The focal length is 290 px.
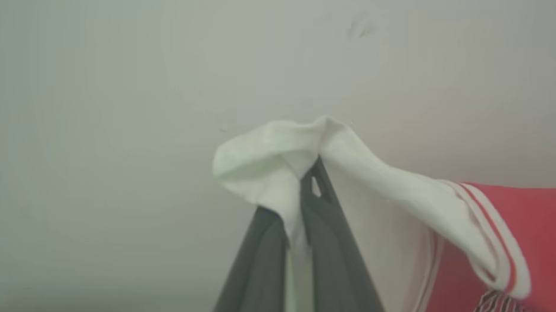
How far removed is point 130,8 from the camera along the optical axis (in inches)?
9.78

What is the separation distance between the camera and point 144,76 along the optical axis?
0.909 feet

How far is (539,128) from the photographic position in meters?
0.259

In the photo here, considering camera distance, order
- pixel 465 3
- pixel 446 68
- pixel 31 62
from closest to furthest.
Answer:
pixel 465 3
pixel 446 68
pixel 31 62

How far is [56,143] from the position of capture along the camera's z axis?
292 millimetres

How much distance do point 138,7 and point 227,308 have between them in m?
0.267

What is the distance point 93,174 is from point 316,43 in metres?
0.248

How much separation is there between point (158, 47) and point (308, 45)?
0.432 feet

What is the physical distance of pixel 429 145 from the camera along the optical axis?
0.280 m

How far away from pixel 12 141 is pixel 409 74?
1.219ft

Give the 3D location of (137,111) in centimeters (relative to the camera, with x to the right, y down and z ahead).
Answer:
(-13.5, -4.4, 29.5)

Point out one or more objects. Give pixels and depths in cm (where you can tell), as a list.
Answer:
- plain pale wall (110, 52): 26.9 cm
- bunched white sleeve (271, 163)

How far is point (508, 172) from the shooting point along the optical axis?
28.6cm

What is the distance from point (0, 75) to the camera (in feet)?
0.943

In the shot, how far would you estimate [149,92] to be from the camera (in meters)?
0.284

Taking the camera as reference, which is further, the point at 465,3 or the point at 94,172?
the point at 94,172

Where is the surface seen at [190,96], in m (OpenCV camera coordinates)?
(-0.082, -0.057, 0.282)

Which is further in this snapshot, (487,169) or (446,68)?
(487,169)
